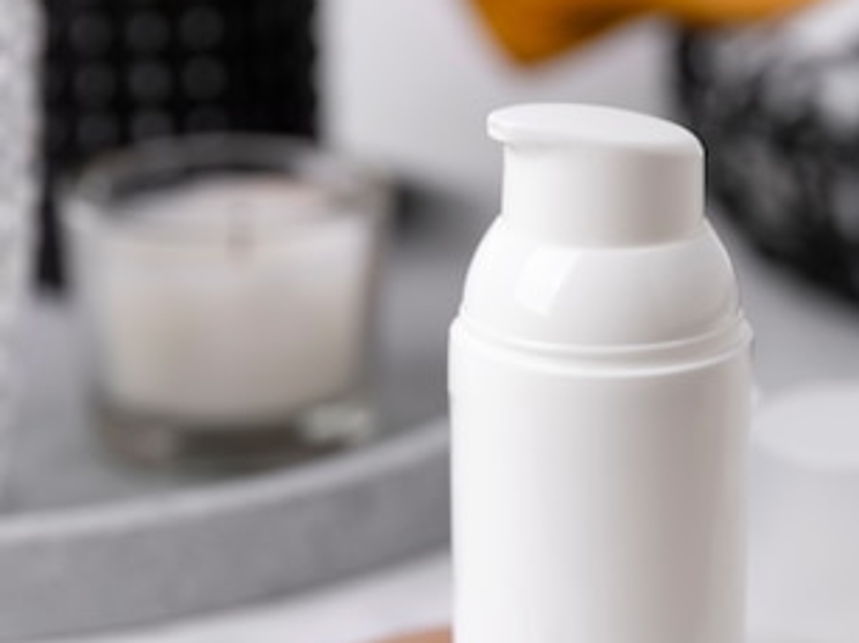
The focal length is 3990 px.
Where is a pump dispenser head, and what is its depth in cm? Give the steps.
Location: (600, 174)
Edge pixels: (491, 135), (700, 194)
Size in pixels = √((700 − 491)² + (194 − 135)²) = 217 px
Real size ≈ 2.7 cm
Depth = focal length × real size ÷ size in pixels = 3990 × 2.7 ÷ 217 = 49.6 cm
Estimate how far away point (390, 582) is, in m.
0.644
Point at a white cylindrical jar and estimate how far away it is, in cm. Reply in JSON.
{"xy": [600, 482], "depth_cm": 50.9}
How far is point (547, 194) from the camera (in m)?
0.497
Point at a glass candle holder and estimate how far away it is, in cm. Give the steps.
Location: (228, 297)
Edge pixels: (205, 138), (250, 465)
Size in pixels = √((250 − 205)² + (465 − 138)²) = 330 px
Real size ≈ 5.6 cm
Depth = focal length × real size ÷ size in pixels = 3990 × 5.6 ÷ 330 = 67.7 cm
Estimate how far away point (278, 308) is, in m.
0.671
